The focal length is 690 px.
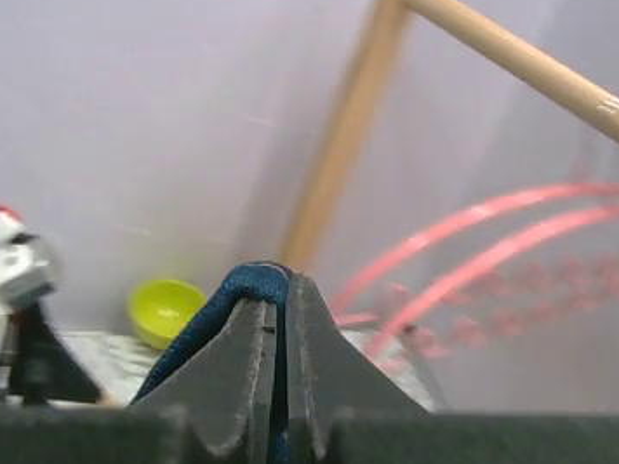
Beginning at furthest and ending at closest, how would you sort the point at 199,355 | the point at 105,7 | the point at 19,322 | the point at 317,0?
1. the point at 317,0
2. the point at 105,7
3. the point at 19,322
4. the point at 199,355

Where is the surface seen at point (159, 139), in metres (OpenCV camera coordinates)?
(-0.183, -0.112, 0.821)

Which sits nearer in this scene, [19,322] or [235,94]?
[19,322]

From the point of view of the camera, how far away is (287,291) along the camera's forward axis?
0.132m

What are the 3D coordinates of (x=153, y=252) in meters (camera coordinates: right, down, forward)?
(-0.214, 0.028, 0.932)

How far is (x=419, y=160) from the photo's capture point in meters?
0.965

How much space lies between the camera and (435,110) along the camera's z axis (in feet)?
3.003

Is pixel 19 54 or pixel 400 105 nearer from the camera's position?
pixel 19 54

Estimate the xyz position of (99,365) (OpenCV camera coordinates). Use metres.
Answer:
(-0.274, 0.175, 0.892)

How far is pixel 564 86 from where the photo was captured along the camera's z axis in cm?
52.0

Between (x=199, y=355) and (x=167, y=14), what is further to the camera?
(x=167, y=14)

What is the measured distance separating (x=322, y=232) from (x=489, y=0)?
351 mm

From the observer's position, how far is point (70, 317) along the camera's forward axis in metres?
0.955

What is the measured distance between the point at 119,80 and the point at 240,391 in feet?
2.385

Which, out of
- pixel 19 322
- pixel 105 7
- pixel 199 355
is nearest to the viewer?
pixel 199 355

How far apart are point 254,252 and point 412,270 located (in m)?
0.272

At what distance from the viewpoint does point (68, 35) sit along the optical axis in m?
0.706

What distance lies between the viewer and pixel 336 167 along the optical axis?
2.493 feet

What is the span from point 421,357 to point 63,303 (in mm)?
551

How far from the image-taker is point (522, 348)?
0.923 meters

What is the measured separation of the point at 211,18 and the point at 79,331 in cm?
46.7

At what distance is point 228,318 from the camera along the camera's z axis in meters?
0.116

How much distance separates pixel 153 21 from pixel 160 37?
20 mm
